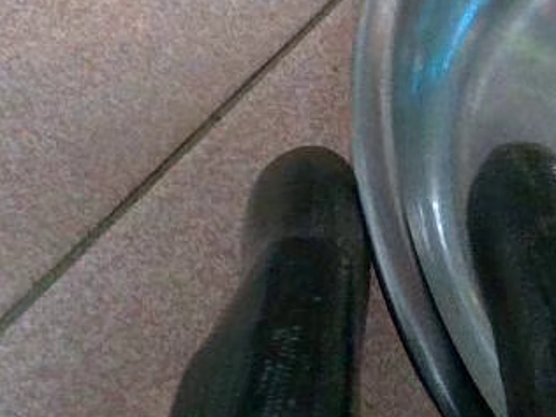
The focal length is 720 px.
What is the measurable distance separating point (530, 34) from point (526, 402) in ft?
0.307

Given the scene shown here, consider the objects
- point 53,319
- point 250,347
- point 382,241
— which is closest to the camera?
point 250,347

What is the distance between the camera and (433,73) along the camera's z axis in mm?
127

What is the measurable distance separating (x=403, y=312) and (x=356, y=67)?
0.124ft

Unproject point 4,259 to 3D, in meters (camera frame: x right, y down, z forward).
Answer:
(-0.042, 0.008, 0.116)

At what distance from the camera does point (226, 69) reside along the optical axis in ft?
0.437

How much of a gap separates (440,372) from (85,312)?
5.8 centimetres

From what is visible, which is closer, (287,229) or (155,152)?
(287,229)

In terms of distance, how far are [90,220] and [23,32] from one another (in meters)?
0.038

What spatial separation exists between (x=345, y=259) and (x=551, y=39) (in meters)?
0.087

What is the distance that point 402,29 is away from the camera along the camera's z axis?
0.112m

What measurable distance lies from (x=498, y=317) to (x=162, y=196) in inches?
2.62

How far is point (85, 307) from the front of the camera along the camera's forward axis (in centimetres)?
11.5

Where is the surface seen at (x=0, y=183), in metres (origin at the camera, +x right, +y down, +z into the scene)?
(-0.044, -0.004, 0.120)

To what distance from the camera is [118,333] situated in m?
0.114

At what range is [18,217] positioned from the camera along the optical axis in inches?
4.67

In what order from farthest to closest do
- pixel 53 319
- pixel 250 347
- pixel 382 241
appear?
1. pixel 53 319
2. pixel 382 241
3. pixel 250 347

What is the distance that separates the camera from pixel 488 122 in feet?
0.422

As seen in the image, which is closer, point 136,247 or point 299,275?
point 299,275

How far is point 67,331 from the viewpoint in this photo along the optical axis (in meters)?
0.113

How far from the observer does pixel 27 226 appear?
11.8cm

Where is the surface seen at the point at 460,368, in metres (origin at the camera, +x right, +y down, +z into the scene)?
(0.021, 0.019, 0.082)

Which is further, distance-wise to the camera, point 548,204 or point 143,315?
point 143,315
